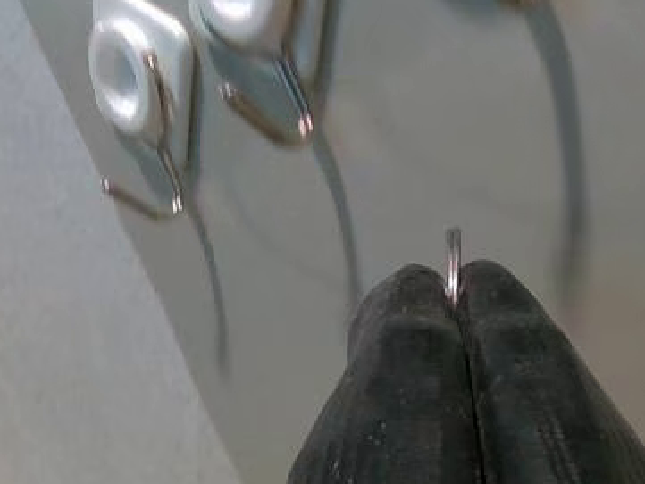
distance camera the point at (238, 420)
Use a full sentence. The camera is separated from the point at (238, 420) by 23.9 centimetres.
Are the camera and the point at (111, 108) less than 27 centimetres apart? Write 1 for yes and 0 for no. 1
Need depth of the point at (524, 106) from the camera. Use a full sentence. The distance from the camera to the point at (524, 106) comes out to 12.1 centimetres.
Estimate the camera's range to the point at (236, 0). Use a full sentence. The z-distance from the camera to the point at (236, 0) is 16.1 centimetres.
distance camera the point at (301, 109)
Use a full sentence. Relative to the camera, the point at (301, 109) sits at a depth of 16.5 centimetres.
